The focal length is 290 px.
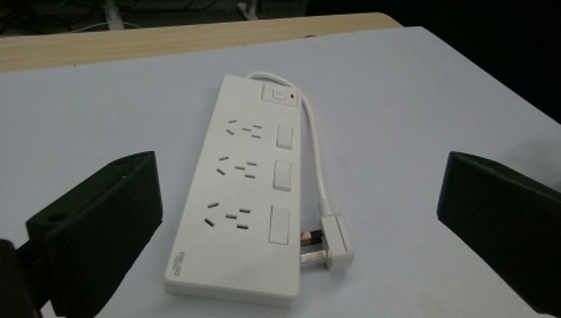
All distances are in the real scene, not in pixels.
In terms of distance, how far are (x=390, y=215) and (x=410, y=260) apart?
41 millimetres

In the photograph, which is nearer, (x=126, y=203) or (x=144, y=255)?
(x=126, y=203)

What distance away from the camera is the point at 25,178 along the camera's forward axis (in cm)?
21.8

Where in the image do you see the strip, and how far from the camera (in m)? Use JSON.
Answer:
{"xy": [248, 192], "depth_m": 0.220}

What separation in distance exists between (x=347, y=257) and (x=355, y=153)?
0.132m

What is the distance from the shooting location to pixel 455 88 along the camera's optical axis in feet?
1.410

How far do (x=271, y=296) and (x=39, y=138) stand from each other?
0.762ft

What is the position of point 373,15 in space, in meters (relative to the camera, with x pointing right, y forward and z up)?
(0.189, 0.570, 0.287)

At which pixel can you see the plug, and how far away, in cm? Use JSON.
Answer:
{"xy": [331, 241], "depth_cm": 19.9}

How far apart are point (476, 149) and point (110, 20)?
166.4 centimetres

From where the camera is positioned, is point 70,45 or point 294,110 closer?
point 294,110

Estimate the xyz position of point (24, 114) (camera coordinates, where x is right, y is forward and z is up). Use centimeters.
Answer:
(-22.6, 25.2, 3.9)

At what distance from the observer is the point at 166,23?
155.9 cm

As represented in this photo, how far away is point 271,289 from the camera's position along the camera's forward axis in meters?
0.181

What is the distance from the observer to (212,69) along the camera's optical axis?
13.47 inches

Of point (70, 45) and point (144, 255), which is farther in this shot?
point (70, 45)

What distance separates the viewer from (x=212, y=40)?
0.400m

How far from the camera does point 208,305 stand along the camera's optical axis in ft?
0.621

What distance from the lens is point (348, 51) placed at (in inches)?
16.81
